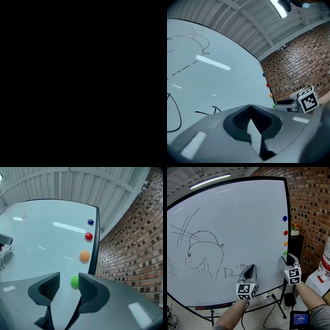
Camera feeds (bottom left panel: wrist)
- farther from camera (point 103,269 vs the green magnet at 74,281): Point 103,269.
- point 81,282 observed depth: 9.5cm.
- far object point 114,211 vs point 85,224: Point 114,211.
- estimated depth of point 102,260: 123.6cm.
- measured depth of point 83,288: 8.6cm.
- point 103,221 depth (from camera): 159.1cm.
